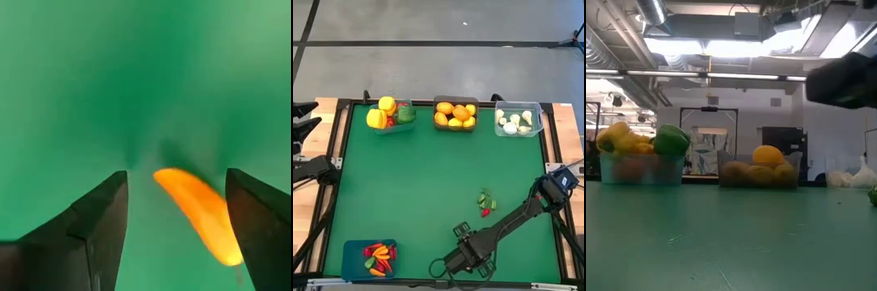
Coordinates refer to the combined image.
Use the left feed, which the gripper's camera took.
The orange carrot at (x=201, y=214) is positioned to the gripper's right.
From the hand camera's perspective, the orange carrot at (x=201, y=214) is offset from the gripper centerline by 1.1 cm down.
